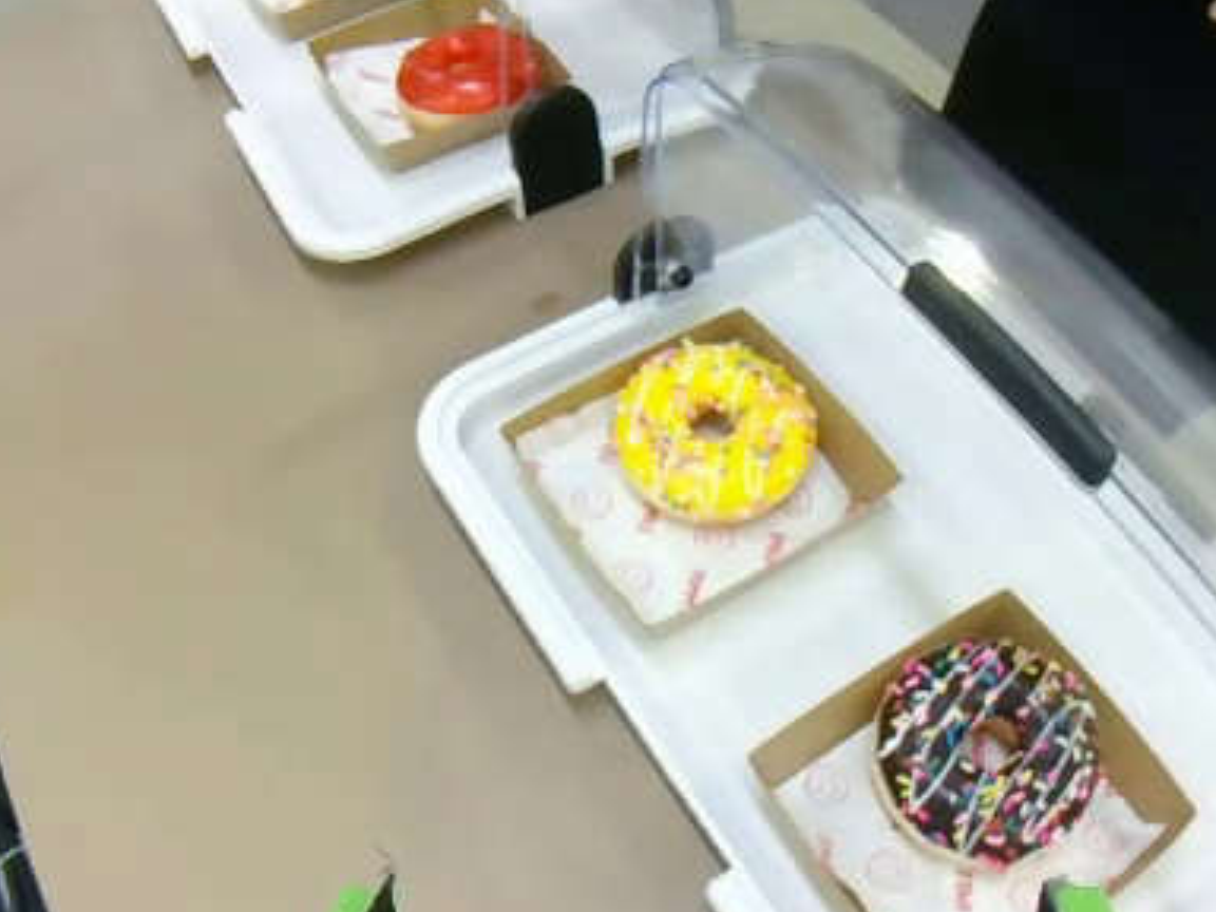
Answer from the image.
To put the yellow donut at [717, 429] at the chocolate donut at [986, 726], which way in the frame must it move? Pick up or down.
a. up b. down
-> b.
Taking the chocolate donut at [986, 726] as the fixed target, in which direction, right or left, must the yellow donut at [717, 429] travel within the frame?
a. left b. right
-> b.
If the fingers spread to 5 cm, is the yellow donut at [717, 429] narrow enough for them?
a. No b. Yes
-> a.
